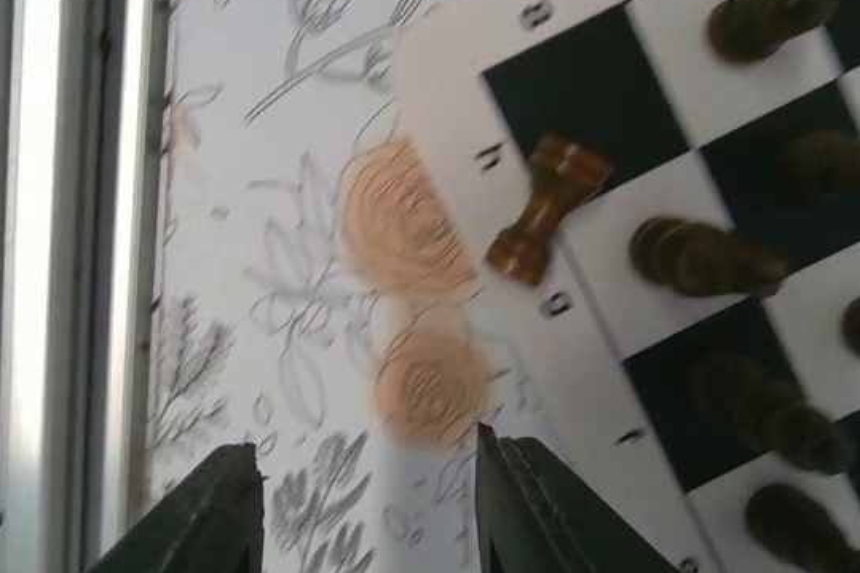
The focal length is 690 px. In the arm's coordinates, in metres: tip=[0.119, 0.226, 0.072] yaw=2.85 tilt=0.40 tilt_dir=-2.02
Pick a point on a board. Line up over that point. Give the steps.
Board: at (567, 55)
Going straight down, the gripper lands at: (369, 367)
Gap right in the picture ≈ 0.045 m
Gap up in the picture ≈ 0.071 m
Picture right, in the arm's axes = (cos(yaw), sin(yaw)) = (cos(2.85), sin(2.85)) = (-0.958, 0.287)
Picture up, in the arm's axes = (-sin(yaw), cos(yaw)) = (-0.287, -0.958)
Move = gap right × picture right + gap up × picture up = 0.045 × (-0.958, 0.287) + 0.071 × (-0.287, -0.958) = (-0.063, -0.055) m
Target = tip + move = (0.119, 0.226) + (-0.063, -0.055) = (0.056, 0.171) m
Distance to move = √((-0.063)² + (-0.055)²) = 0.084 m
Lined up already (within 0.02 m)? 0.084 ≥ 0.02, so no
